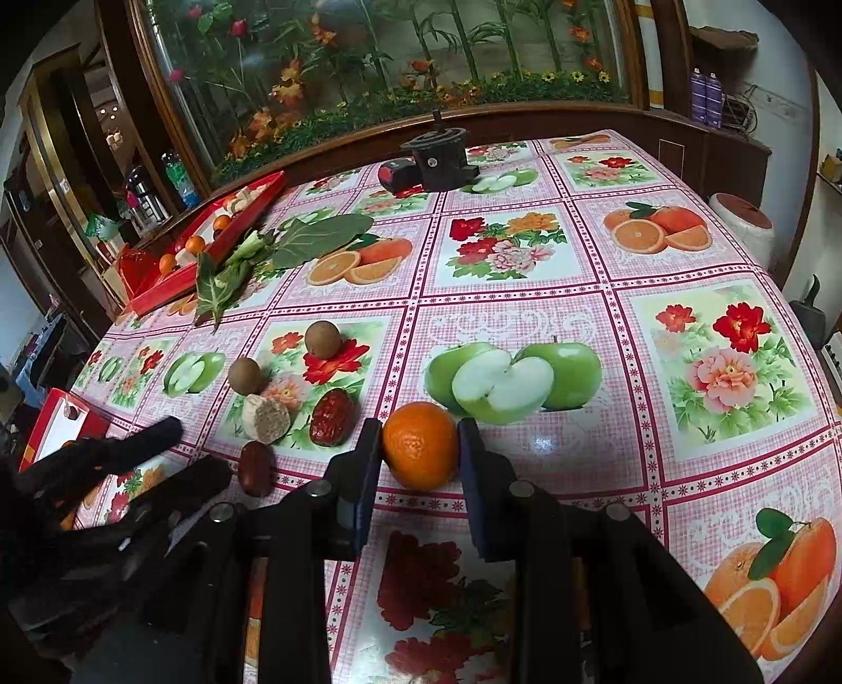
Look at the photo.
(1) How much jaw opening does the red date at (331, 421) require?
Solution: I'd estimate 2.0 cm.
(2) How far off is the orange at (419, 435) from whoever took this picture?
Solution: Close to 10.5 cm.
